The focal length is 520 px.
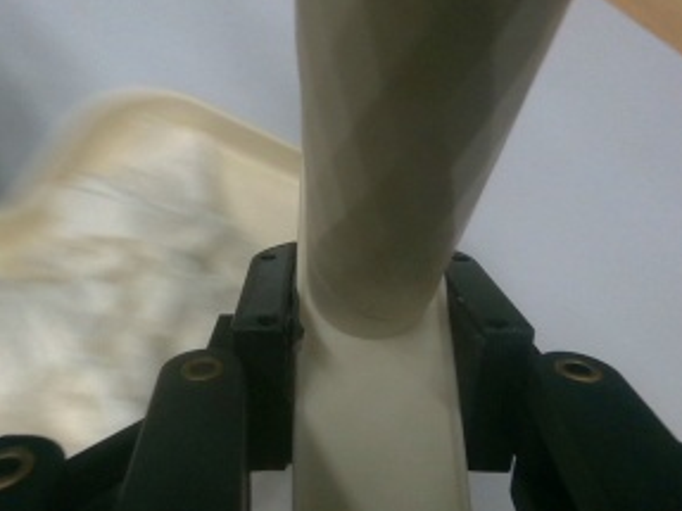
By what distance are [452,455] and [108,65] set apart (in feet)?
0.701

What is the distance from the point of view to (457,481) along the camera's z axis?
73 mm

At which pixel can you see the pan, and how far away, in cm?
[103,298], 17.3 cm

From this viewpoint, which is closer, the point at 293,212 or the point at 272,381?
the point at 272,381

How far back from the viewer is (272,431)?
7.9cm

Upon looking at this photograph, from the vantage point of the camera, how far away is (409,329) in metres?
0.087

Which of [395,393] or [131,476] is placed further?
[395,393]

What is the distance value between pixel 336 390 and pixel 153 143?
0.158m

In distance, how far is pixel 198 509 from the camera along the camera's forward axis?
49 millimetres

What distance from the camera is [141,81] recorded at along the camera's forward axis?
215 mm

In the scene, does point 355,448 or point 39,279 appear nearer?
point 355,448

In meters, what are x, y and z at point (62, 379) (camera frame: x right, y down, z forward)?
(-0.089, 0.040, 0.160)

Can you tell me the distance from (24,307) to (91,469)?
12.9cm

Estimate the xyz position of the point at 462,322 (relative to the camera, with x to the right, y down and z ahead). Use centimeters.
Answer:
(1.9, 1.1, 8.5)

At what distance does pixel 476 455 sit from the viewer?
8.2 cm

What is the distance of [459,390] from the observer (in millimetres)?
84

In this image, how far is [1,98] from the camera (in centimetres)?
20.1

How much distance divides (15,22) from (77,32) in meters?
0.027

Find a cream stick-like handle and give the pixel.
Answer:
(412, 153)
